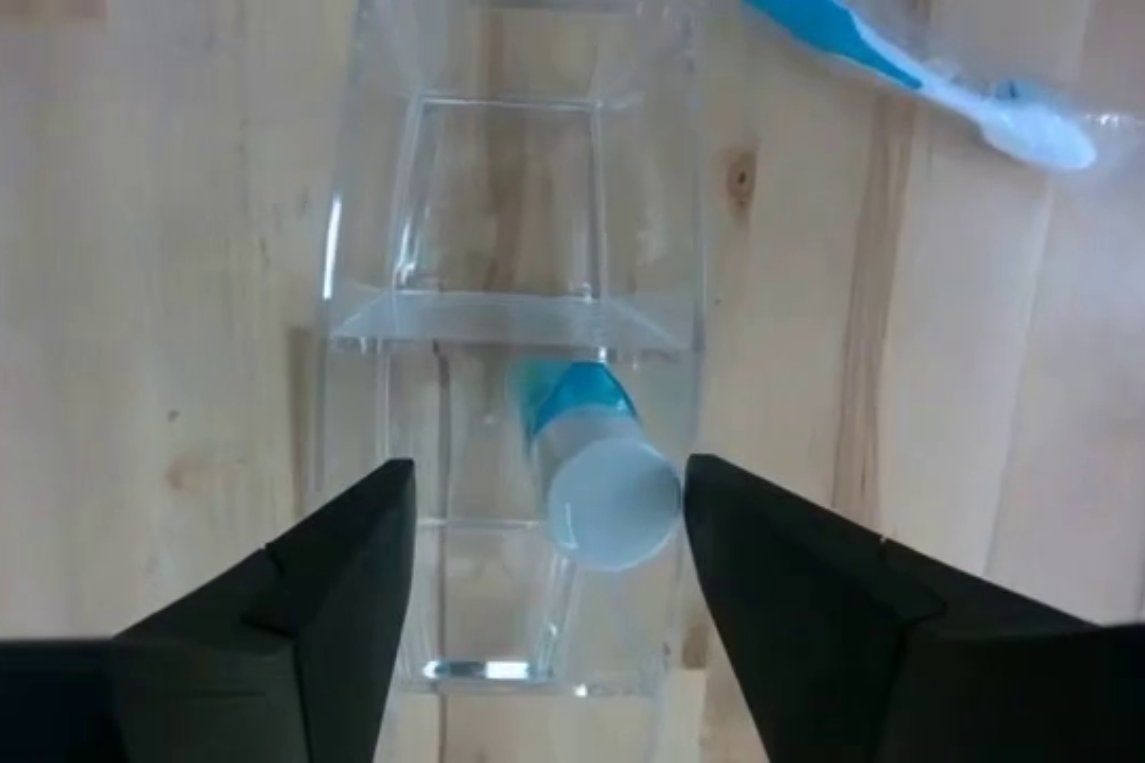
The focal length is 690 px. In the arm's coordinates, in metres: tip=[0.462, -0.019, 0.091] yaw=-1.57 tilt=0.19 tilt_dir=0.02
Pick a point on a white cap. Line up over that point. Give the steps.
White cap: pixel (613, 505)
Where the gripper would land: (566, 492)
Gap right in the image ≈ 0.007 m
Gap up in the image ≈ -0.002 m
Image right, in the arm's axes = (cos(yaw), sin(yaw)) = (cos(-1.57), sin(-1.57)) = (0.001, -1.000)
Image up, in the arm's axes = (-sin(yaw), cos(yaw)) = (1.000, 0.001)
Move = gap right · image right + gap up · image up = 0.007 · (0.001, -1.000) + (-0.002) · (1.000, 0.001) = (-0.002, -0.007) m
Goal = tip + move = (0.462, -0.019) + (-0.002, -0.007) = (0.460, -0.026) m
Length of the move = √((-0.002)² + (-0.007)²) = 0.007 m
Lined up already (within 0.02 m)? 0.007 < 0.02, so yes
